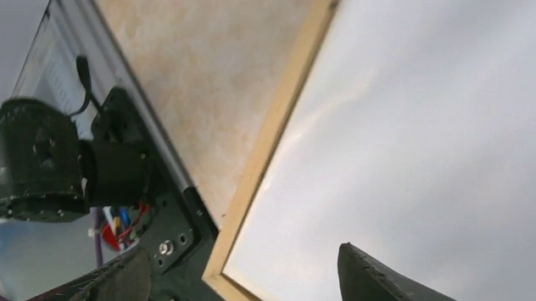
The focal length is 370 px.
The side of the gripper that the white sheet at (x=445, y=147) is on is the right.
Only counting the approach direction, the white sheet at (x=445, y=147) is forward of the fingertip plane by 8 cm.
